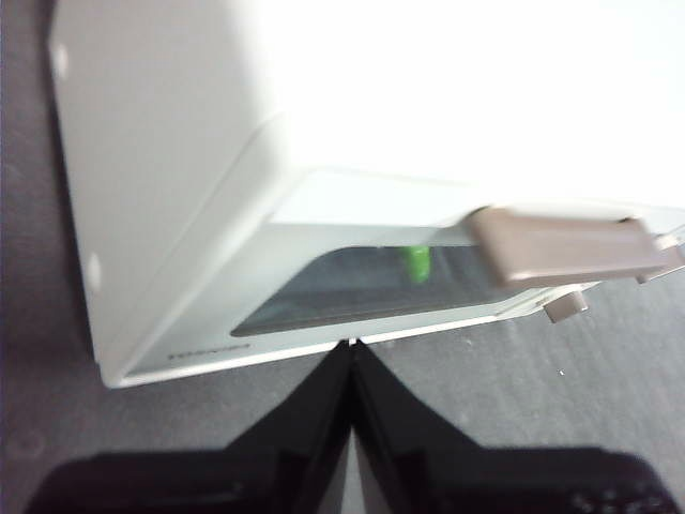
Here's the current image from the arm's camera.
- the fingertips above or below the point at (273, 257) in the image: below
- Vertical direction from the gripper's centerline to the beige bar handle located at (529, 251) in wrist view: up
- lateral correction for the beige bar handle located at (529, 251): 58 mm right
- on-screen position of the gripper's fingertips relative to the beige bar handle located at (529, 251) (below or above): below
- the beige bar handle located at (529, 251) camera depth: 160 mm
